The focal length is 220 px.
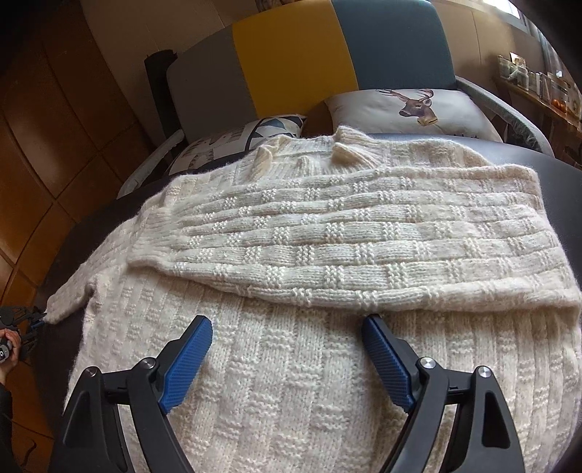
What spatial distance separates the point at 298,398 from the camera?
0.317 feet

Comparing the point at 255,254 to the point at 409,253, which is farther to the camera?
the point at 255,254

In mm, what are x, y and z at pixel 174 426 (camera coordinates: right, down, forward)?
(-72, 110, 96)

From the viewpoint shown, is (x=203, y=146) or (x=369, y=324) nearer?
(x=369, y=324)

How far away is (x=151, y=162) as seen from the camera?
2.266ft

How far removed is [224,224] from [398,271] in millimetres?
136

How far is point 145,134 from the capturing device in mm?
1117

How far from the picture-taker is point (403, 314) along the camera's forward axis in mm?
108

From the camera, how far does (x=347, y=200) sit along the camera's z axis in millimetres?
156

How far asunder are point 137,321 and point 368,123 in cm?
58.6

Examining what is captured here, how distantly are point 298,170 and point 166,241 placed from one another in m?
0.143

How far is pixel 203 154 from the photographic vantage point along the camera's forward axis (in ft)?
2.036

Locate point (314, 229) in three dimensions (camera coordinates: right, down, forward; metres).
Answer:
(0.018, -0.016, 0.148)

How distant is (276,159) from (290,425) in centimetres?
24.0

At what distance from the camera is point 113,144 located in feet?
2.967

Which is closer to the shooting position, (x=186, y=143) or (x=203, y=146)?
(x=203, y=146)

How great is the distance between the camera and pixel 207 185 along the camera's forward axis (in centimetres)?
24.7
